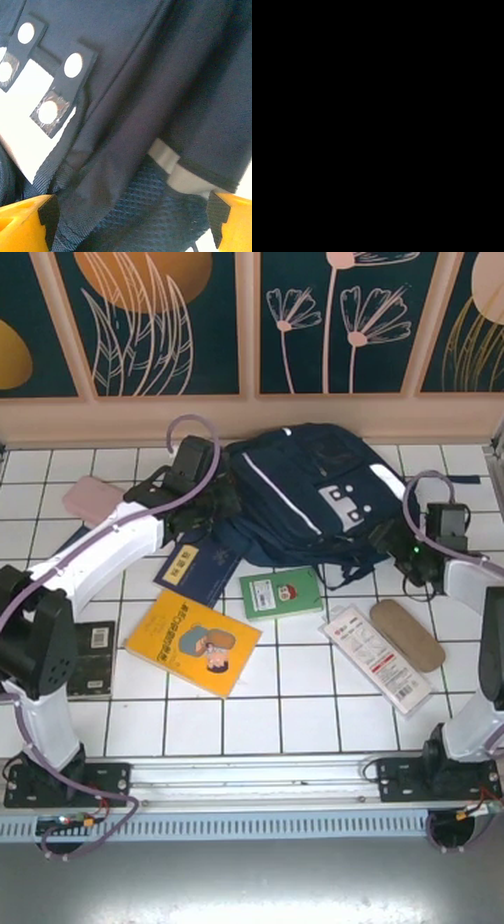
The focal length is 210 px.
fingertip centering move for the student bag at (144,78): Right 0.3 inches, up 1.8 inches.
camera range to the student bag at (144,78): 4.5 inches.
